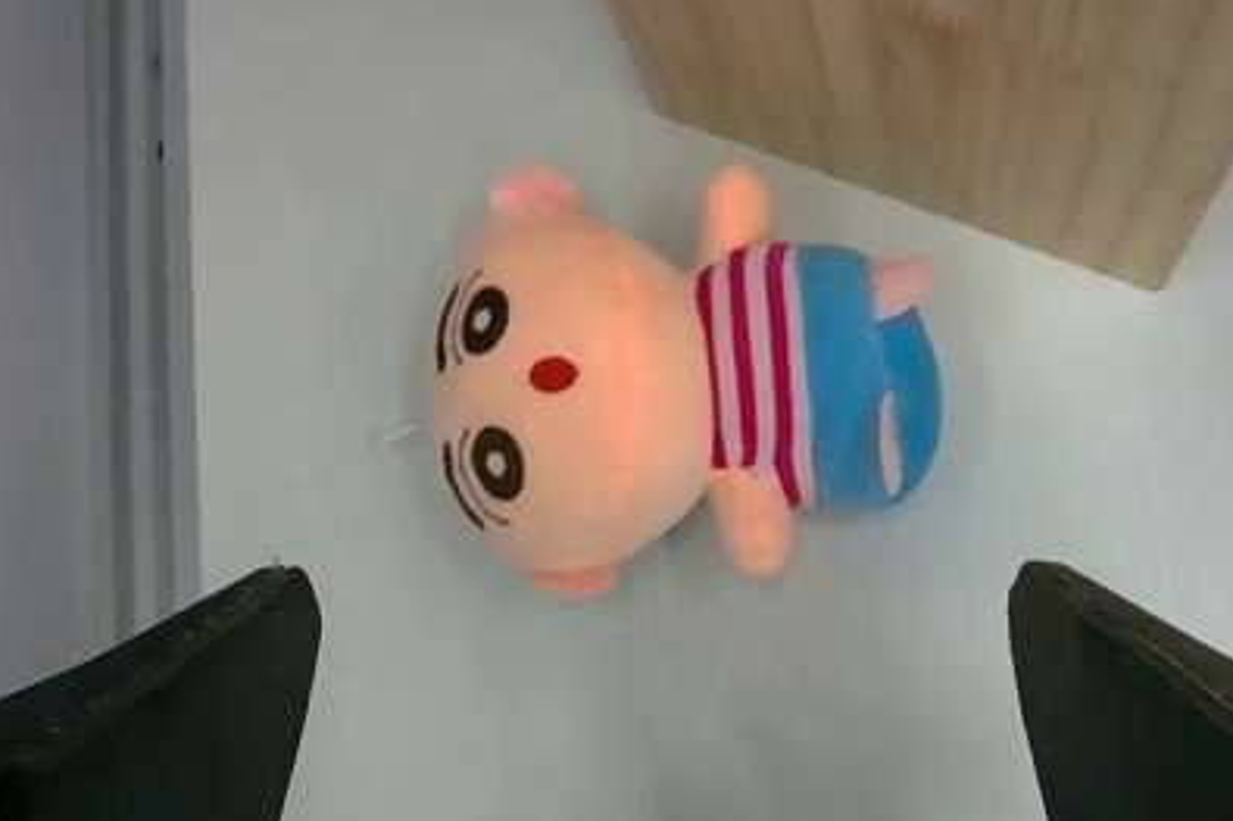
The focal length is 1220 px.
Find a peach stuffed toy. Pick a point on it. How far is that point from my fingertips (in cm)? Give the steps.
Where the fingertips would meet: at (656, 599), depth ≈ 14.9 cm
Peach stuffed toy: at (616, 385), depth ≈ 36.4 cm
Ahead = object depth − fingertip depth = 36.4 − 14.9 = 21.5 cm
Right of the fingertips ≈ -1.1 cm
Down from the fingertips ≈ -3.6 cm
Distance = √(ahead² + right² + down²) = √(21.5² + (-1.1)² + (-3.6)²) = 21.8 cm
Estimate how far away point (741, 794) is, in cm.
41.7
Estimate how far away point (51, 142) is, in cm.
54.3
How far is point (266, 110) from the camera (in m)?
0.519
